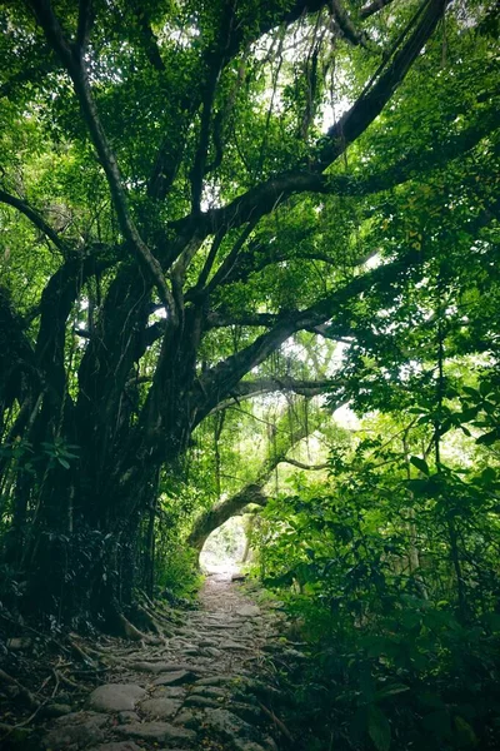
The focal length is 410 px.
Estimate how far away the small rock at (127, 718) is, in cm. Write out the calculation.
Edges: (118, 718), (140, 717)
Physical span ≈ 12.5 cm
Span in the image = sqrt((140 - 118)^2 + (718 - 717)^2) = 22 px
Distance from the camera = focal length * physical span / span in the image = 410 * 12.5 / 22 = 233.0 cm
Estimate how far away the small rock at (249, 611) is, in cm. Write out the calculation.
Edges: (236, 610), (260, 612)
Physical span ≈ 39.7 cm
Span in the image = sqrt((260 - 236)^2 + (612 - 610)^2) = 24 px
Distance from the camera = focal length * physical span / span in the image = 410 * 39.7 / 24 = 678.2 cm
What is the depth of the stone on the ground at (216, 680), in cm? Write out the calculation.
Edges: (195, 682), (234, 679)
Physical span ≈ 29.1 cm
Span in the image = sqrt((234 - 195)^2 + (682 - 679)^2) = 39 px
Distance from the camera = focal length * physical span / span in the image = 410 * 29.1 / 39 = 305.9 cm
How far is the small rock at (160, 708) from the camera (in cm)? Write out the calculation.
Edges: (139, 707), (180, 707)
Physical span ≈ 25.9 cm
Span in the image = 180 - 139 = 41 px
Distance from the camera = focal length * physical span / span in the image = 410 * 25.9 / 41 = 259.0 cm
